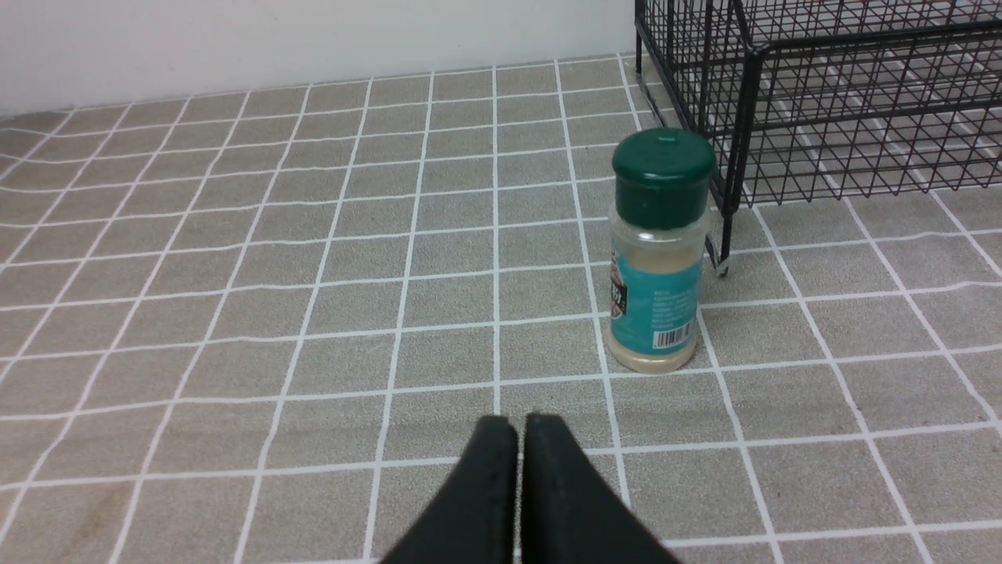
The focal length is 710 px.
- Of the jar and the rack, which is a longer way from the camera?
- The rack.
